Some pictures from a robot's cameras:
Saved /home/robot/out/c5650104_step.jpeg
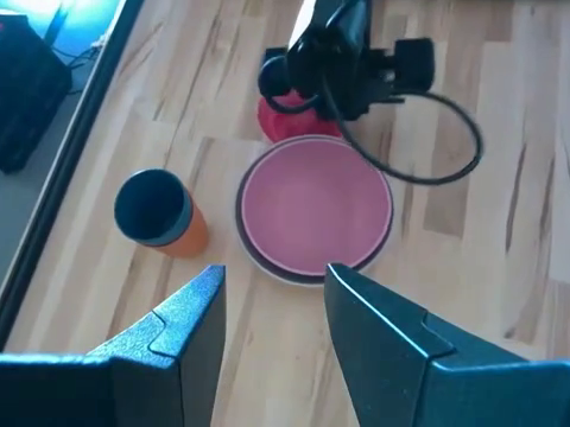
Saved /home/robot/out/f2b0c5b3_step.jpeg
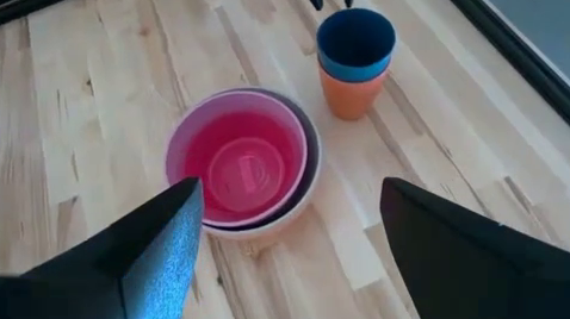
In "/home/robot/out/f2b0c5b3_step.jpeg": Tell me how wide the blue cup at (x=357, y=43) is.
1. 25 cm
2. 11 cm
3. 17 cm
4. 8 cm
4
